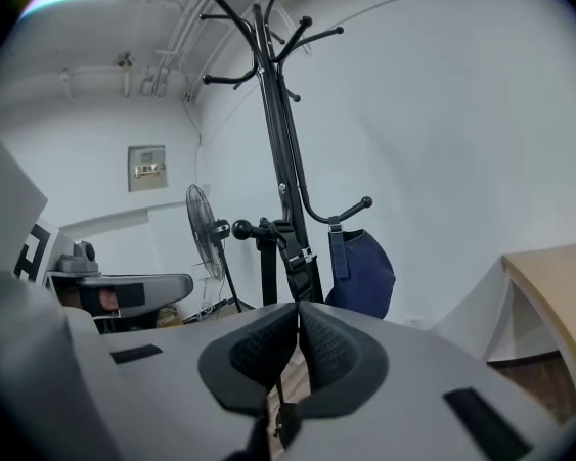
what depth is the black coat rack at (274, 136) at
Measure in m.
0.252 meters
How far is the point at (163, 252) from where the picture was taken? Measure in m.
1.803 meters
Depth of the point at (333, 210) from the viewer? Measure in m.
0.838 meters
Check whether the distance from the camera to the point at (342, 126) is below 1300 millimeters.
Yes
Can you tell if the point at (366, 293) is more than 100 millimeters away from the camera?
Yes
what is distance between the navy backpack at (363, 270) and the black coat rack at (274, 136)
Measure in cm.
27.5 centimeters
